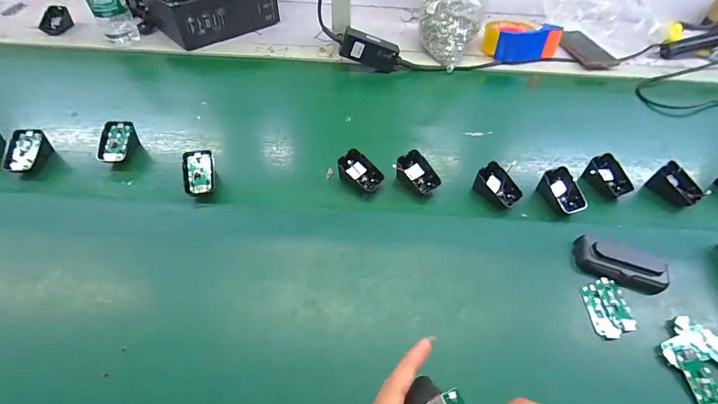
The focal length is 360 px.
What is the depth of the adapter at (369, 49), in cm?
71.3
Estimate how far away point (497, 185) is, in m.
0.515
